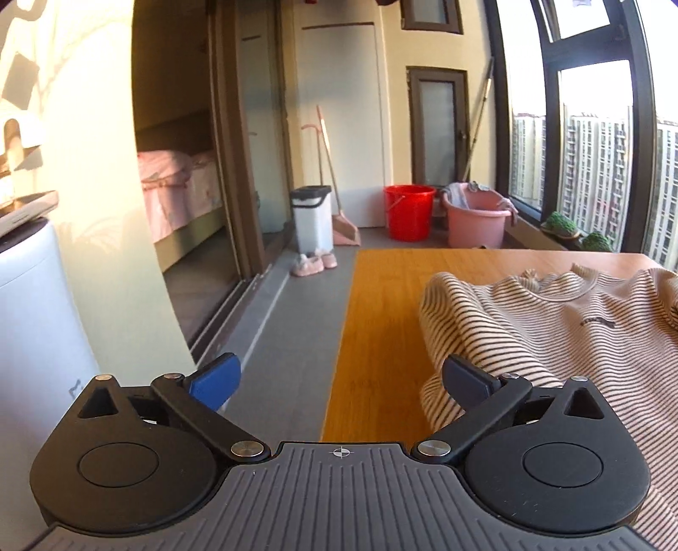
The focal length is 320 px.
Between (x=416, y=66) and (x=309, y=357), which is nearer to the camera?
(x=309, y=357)

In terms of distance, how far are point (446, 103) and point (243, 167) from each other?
59.04 inches

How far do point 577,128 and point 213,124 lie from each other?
1689mm

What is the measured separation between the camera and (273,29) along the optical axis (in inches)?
63.63

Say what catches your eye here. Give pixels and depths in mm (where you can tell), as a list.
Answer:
- beige-and-dark striped knit sweater (551, 322)
- orange wooden bench (377, 305): 325 mm
- grey floor (271, 322): 1227 mm

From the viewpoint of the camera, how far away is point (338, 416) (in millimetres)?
206

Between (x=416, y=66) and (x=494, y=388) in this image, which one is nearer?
(x=494, y=388)

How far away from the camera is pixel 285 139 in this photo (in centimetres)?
198.4

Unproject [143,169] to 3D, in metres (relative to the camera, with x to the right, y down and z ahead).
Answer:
(-0.922, -0.525, 1.222)

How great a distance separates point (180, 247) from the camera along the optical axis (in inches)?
68.72

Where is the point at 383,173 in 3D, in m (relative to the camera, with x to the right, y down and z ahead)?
(0.310, -0.733, 2.075)

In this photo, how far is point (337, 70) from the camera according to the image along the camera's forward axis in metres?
1.778

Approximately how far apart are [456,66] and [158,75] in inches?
92.48

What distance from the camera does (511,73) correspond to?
1.574 m

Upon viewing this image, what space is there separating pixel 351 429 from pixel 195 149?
96.18 inches

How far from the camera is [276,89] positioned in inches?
71.82

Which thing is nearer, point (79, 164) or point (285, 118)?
point (79, 164)

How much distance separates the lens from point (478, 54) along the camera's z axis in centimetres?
162.8
